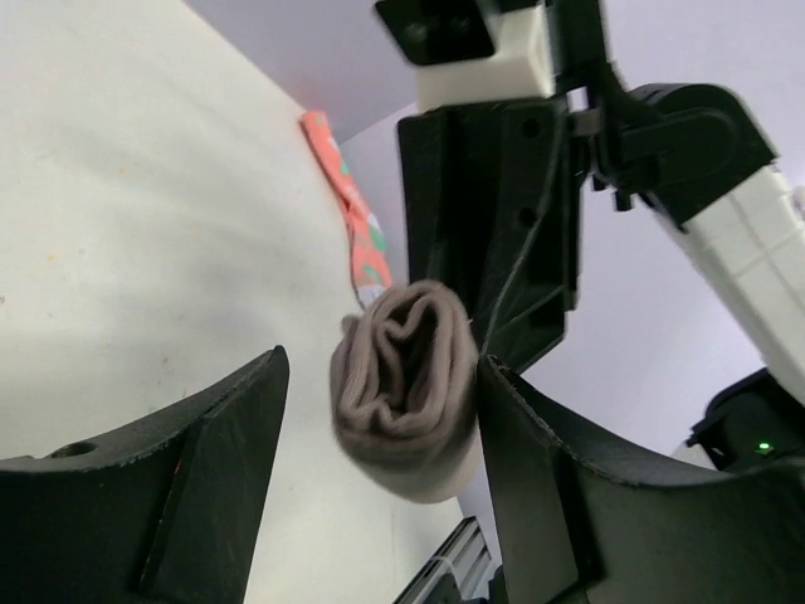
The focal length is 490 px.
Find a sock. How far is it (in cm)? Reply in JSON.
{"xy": [410, 390], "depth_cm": 12.5}
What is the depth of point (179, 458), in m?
0.078
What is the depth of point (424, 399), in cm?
11.7
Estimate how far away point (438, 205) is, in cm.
20.1
